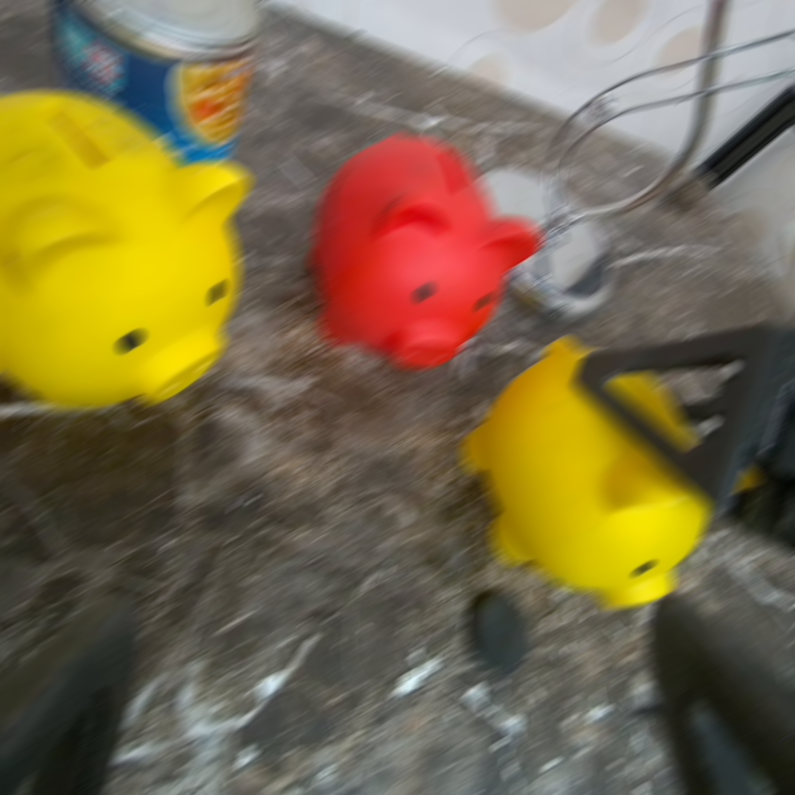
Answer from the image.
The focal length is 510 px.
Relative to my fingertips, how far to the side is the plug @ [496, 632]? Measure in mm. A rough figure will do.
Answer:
54 mm right
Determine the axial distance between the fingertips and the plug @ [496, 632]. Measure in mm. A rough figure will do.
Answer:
104 mm
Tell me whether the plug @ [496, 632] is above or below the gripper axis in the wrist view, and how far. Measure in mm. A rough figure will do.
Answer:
152 mm down
